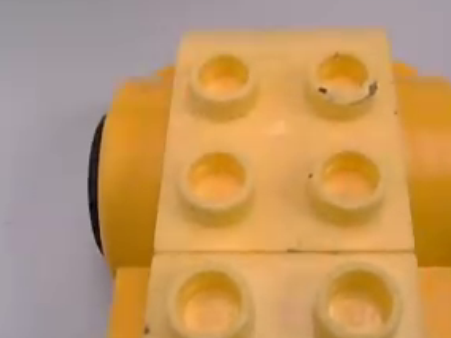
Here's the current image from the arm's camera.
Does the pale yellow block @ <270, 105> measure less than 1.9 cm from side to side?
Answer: no
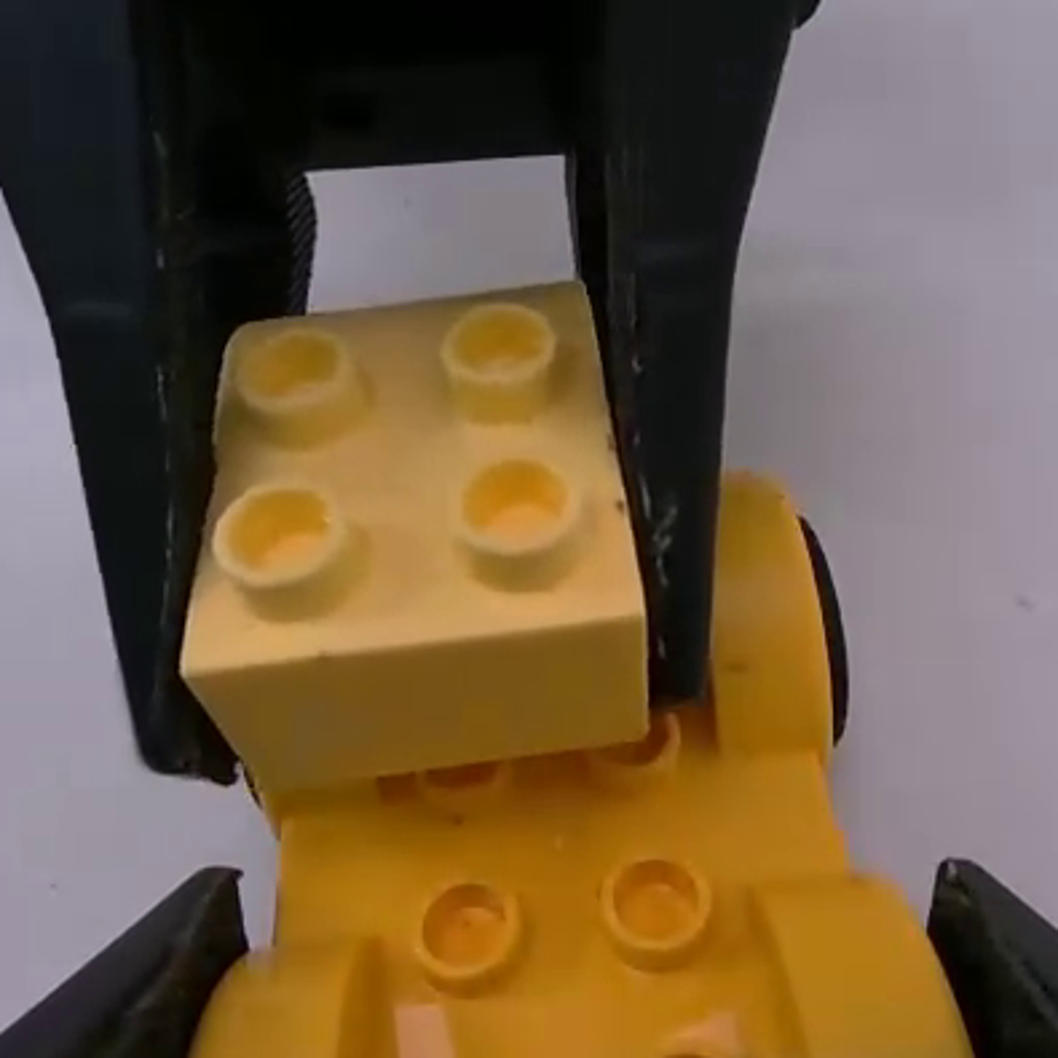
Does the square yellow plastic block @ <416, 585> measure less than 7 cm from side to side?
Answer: yes
